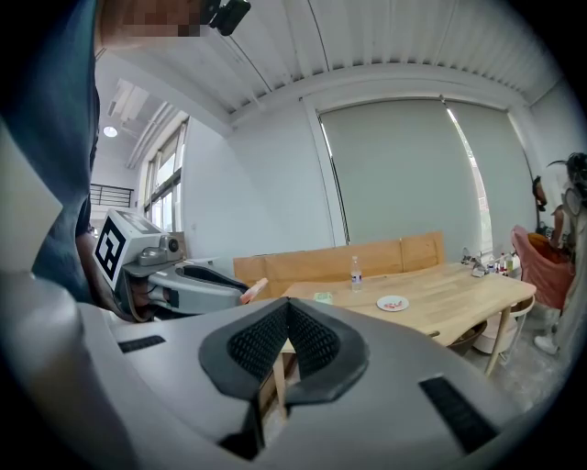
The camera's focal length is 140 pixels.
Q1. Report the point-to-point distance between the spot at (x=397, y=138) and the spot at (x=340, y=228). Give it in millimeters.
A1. 1206

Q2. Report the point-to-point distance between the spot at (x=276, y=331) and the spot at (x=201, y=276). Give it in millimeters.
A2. 147

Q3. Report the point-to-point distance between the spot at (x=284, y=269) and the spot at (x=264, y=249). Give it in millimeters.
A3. 327

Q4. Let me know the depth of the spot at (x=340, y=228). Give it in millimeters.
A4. 1158

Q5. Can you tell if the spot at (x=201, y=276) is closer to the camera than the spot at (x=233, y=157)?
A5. yes

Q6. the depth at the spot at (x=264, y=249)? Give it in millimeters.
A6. 1420

